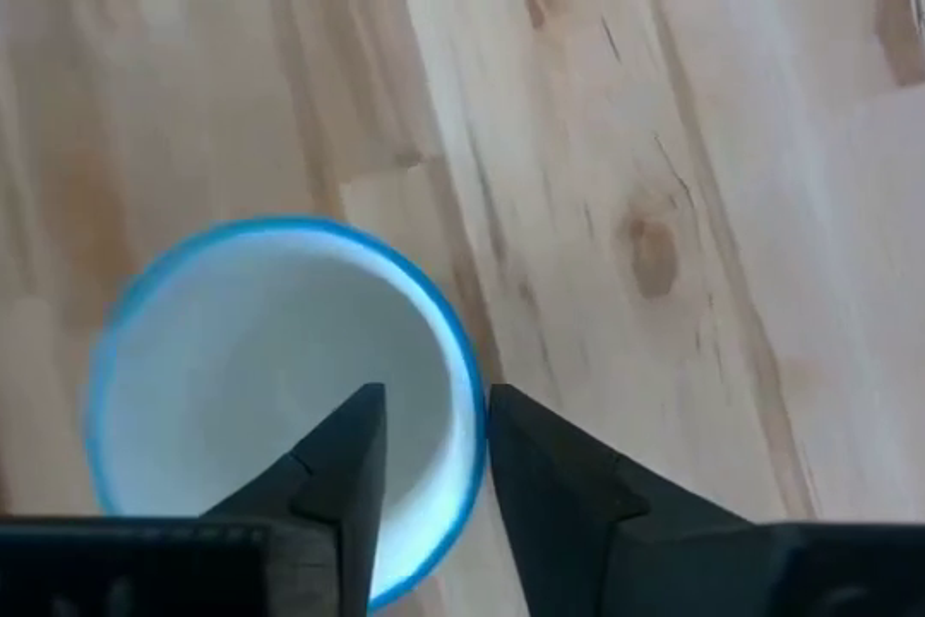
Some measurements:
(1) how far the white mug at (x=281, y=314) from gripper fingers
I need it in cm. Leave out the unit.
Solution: 4.7
